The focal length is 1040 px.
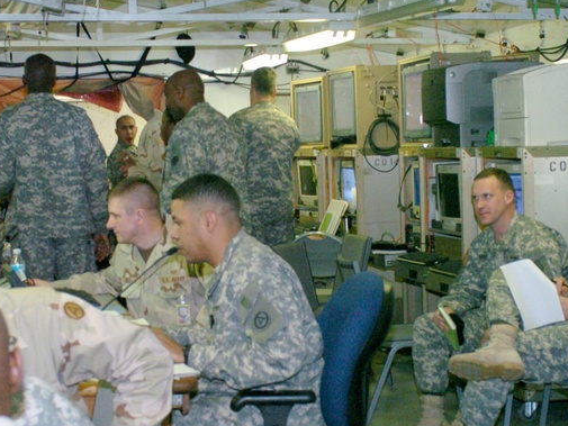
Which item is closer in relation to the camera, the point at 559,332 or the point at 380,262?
the point at 559,332

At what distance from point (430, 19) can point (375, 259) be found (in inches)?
71.1

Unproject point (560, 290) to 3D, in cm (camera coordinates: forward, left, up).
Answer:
(482, -130, -36)

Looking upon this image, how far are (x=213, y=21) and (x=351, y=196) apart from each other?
84.0 inches

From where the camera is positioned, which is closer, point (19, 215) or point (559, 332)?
point (559, 332)

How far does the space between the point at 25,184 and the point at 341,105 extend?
3526 mm

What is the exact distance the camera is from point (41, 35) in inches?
373

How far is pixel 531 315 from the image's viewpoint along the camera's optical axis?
4.67 meters

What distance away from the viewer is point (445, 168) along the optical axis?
22.2ft

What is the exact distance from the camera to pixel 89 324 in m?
2.56

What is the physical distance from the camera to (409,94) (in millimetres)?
7414

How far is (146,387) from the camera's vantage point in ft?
8.33

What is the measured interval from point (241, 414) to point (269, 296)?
399mm

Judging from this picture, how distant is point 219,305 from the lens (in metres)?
3.26

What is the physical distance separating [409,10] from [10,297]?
3.77 meters

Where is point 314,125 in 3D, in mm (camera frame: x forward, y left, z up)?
(9190, -269, 771)

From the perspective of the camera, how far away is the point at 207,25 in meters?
9.80

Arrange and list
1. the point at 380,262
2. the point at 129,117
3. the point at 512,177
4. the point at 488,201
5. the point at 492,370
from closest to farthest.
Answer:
the point at 492,370 < the point at 488,201 < the point at 512,177 < the point at 380,262 < the point at 129,117

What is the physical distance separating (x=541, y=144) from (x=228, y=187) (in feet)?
9.48

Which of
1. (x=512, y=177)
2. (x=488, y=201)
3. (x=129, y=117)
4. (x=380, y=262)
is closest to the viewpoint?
(x=488, y=201)

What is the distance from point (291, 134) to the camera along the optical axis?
285 inches

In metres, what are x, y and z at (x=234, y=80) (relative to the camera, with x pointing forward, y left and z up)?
(10.70, 0.50, 1.35)

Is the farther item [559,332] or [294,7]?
[294,7]
